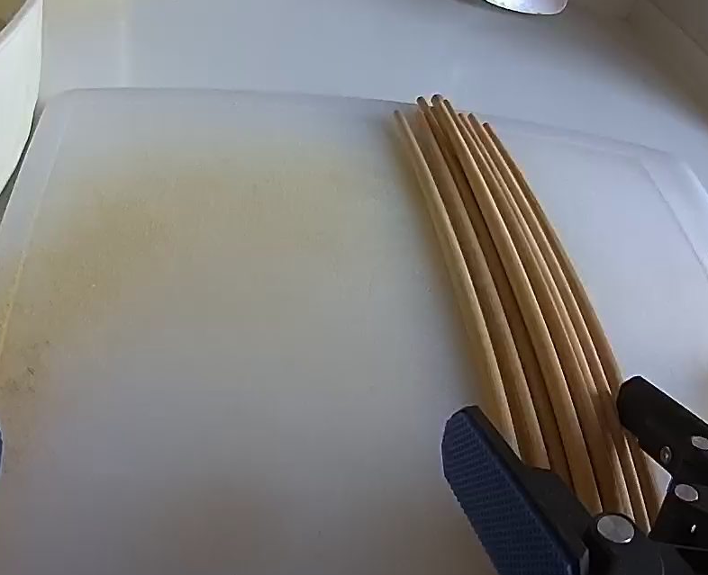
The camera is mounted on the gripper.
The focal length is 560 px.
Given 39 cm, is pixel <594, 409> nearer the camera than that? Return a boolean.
True
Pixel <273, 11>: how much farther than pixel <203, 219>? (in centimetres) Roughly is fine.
13 cm.
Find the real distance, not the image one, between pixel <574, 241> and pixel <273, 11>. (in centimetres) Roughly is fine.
24 cm.
